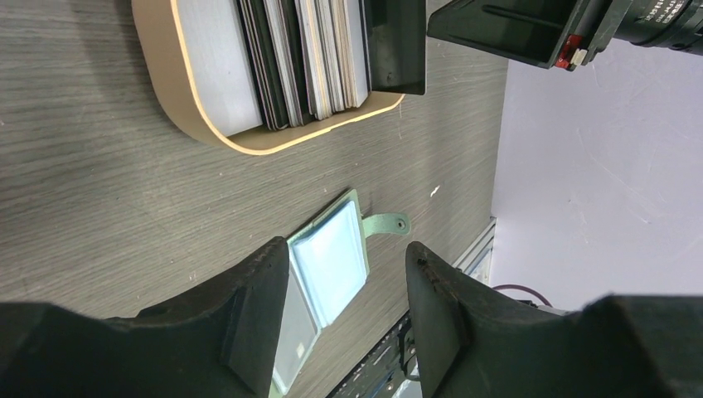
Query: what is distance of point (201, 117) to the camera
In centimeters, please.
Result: 15.1 centimeters
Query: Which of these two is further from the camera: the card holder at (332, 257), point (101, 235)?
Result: the card holder at (332, 257)
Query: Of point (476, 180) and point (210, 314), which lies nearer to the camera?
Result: point (210, 314)
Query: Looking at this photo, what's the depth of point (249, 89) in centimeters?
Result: 19.7 centimeters
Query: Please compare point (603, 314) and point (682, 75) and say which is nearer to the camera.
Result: point (603, 314)
